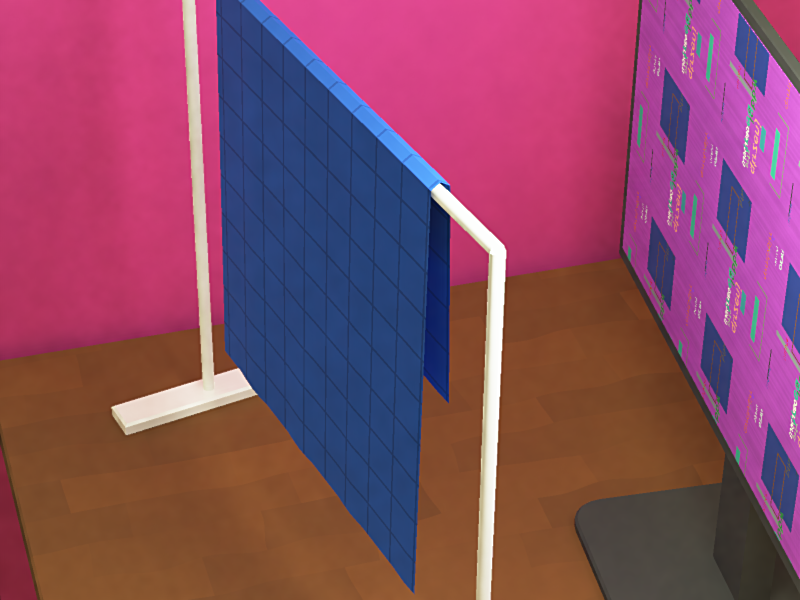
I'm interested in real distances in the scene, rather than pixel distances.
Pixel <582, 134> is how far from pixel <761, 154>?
approx. 52 centimeters
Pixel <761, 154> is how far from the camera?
approx. 142 centimeters
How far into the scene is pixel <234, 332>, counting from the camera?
approx. 168 centimeters
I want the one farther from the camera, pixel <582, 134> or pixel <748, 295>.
pixel <582, 134>
